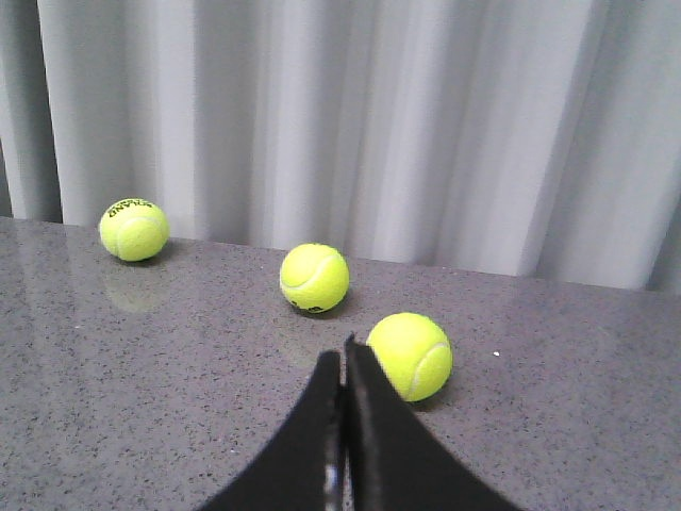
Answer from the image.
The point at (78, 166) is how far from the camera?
approx. 623 millimeters

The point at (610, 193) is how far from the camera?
approx. 628 millimeters

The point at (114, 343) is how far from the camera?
approx. 441 millimeters

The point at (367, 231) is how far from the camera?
approx. 664 millimeters

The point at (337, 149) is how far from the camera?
approx. 621 millimeters

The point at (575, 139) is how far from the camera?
approx. 619 millimeters

